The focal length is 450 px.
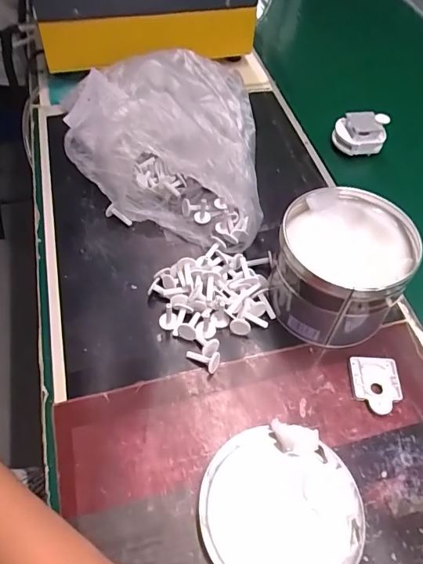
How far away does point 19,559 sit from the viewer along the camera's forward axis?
30.3cm

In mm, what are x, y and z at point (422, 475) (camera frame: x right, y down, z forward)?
(184, 169, 393)

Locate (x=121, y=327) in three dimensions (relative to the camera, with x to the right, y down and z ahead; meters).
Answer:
(-0.093, 0.047, 0.466)

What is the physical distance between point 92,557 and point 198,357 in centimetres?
18.7

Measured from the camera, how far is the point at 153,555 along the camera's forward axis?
13.74 inches

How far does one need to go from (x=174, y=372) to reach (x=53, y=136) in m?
0.414

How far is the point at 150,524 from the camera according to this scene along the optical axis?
35.9 cm

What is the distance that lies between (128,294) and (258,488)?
0.237m

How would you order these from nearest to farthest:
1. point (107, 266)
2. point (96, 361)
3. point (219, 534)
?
point (219, 534) < point (96, 361) < point (107, 266)

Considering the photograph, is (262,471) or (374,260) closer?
(262,471)

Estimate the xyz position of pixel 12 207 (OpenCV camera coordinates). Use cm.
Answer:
(-69.9, -25.9, 158.2)

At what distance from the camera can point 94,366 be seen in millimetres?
441

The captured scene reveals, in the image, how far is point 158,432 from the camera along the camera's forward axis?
1.326 ft

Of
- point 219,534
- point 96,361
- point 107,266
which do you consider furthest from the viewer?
point 107,266

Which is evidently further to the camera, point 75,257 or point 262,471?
point 75,257

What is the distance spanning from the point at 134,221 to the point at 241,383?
236 millimetres

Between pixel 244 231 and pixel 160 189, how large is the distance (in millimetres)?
121

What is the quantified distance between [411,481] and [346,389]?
92mm

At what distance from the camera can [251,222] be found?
519 mm

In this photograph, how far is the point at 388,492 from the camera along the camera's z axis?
1.257ft

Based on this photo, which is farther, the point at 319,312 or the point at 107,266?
the point at 107,266

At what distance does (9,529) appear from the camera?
312 mm

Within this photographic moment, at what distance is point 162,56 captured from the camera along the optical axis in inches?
23.69
